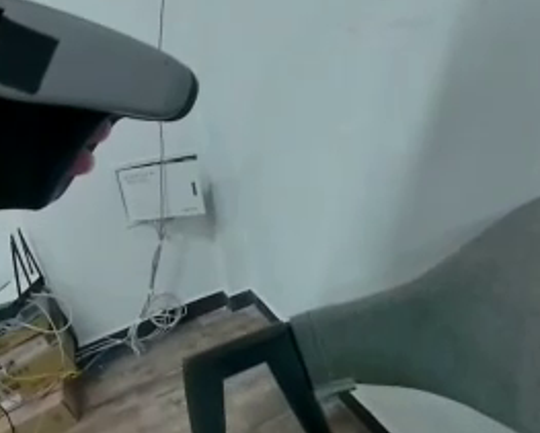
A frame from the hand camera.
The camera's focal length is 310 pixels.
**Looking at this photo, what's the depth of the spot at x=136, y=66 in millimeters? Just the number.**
111

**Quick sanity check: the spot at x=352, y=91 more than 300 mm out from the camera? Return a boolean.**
True

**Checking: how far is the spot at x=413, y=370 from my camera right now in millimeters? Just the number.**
301

